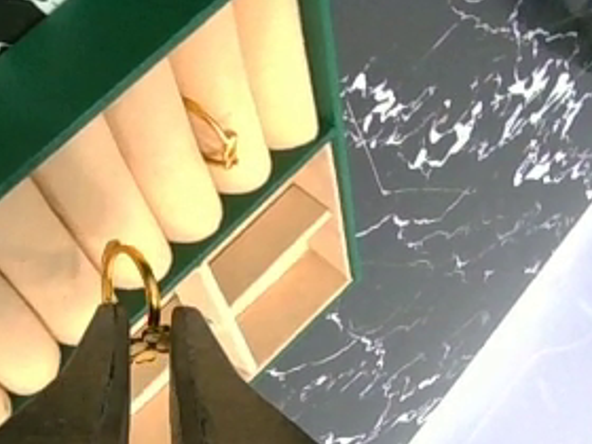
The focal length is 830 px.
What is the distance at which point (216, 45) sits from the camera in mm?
158

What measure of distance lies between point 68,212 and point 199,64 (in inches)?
1.51

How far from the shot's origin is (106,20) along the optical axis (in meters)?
0.143

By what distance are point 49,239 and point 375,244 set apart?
0.210 meters

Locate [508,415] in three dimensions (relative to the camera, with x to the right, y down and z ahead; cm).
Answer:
(16.0, 14.8, 68.0)

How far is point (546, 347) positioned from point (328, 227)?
1.506 feet

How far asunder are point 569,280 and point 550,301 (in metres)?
0.021

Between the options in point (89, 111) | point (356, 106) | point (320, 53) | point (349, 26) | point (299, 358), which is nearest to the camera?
point (89, 111)

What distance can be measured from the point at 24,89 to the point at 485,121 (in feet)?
0.836

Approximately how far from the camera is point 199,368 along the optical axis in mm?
100

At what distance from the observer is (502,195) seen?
444 mm

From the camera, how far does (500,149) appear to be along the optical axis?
397 mm

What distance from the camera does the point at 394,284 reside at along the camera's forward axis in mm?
401

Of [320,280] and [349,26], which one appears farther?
[320,280]

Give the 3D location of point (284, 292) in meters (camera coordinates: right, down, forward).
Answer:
(-0.005, 0.023, 0.273)

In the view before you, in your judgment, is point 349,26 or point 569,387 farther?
point 569,387

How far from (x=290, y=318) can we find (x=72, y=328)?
0.543 feet

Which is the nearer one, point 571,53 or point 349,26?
point 349,26

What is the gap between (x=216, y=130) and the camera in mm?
169

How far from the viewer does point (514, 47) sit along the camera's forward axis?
0.333 metres

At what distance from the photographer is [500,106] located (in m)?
0.362

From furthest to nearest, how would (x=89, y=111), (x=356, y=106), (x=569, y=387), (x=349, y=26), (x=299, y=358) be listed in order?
1. (x=569, y=387)
2. (x=299, y=358)
3. (x=356, y=106)
4. (x=349, y=26)
5. (x=89, y=111)

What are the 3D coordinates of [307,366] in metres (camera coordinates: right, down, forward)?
(0.004, 0.065, 0.381)
